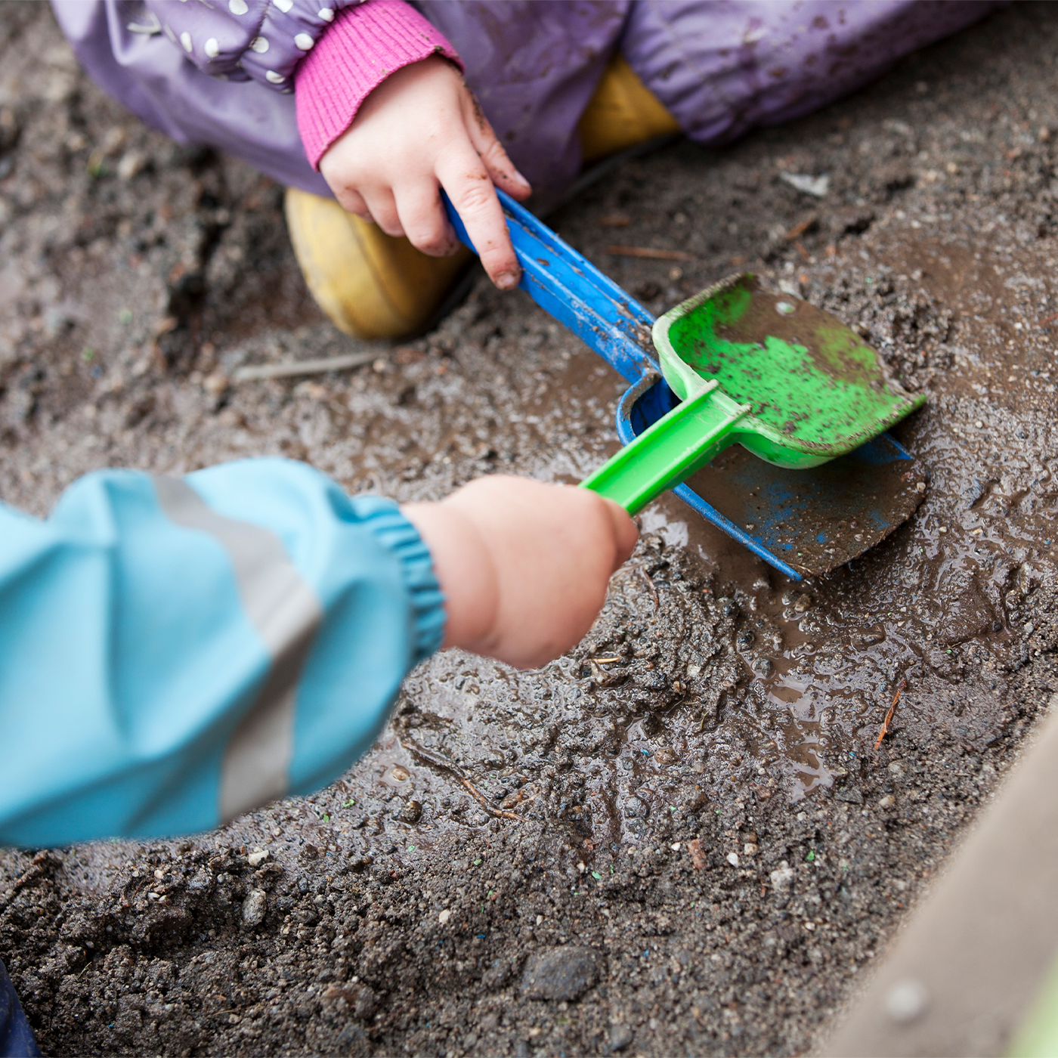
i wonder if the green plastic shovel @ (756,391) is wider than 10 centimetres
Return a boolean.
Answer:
false
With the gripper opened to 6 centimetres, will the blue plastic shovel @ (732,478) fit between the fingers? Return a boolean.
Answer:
false
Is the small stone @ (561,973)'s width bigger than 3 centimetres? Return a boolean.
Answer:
false
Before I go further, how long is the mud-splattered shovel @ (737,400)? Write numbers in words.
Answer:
twenty-two centimetres
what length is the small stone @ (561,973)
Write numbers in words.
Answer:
three centimetres
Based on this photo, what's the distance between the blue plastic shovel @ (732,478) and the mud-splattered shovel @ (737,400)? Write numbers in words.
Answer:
four centimetres
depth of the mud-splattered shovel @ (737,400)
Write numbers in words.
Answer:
forty-nine centimetres
